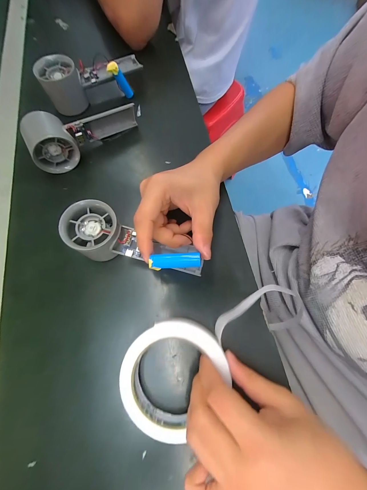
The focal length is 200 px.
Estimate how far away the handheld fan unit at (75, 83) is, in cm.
32.1
